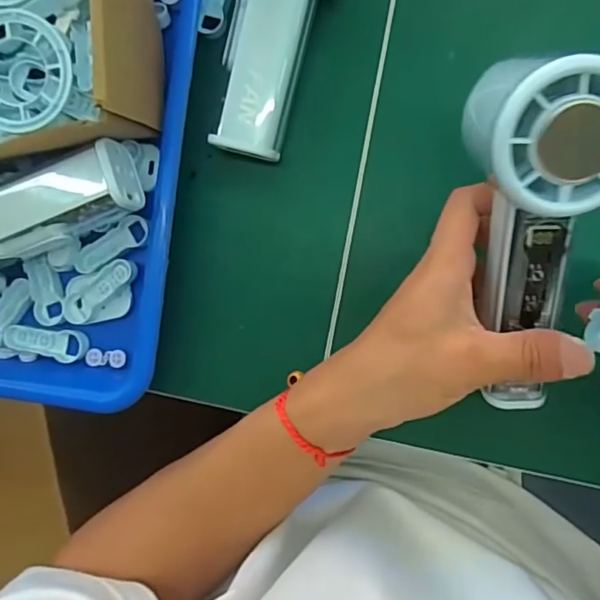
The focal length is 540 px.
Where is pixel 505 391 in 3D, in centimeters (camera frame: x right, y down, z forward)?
(9.8, 4.4, 25.4)

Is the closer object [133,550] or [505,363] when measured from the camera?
[505,363]

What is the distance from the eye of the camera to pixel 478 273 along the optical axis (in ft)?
0.826

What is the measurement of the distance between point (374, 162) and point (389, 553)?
0.207 metres

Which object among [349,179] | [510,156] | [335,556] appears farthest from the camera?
[349,179]

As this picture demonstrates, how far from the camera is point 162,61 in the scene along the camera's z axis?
1.039ft

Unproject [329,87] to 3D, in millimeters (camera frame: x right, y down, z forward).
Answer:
(17, -126, 312)

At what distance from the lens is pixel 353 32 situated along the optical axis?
1.023 feet

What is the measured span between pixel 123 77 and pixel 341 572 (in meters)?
0.253

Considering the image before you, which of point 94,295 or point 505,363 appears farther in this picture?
point 94,295

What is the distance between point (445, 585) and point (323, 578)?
0.202ft

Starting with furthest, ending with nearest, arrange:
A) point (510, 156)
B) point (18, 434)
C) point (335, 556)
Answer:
point (18, 434), point (335, 556), point (510, 156)

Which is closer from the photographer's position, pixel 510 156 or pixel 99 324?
pixel 510 156

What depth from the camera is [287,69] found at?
296 millimetres

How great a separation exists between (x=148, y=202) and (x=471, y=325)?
195mm

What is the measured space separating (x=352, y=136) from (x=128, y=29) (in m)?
0.132

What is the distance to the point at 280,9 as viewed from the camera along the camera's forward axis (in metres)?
0.283

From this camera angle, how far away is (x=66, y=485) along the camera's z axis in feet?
1.814

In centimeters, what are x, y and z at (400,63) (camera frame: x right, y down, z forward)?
(6.0, -14.1, 30.8)

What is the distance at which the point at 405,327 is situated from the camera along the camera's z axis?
233 mm

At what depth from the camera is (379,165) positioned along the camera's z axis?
31.2cm

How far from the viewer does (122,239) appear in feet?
1.095

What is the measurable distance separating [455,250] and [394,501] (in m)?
0.153
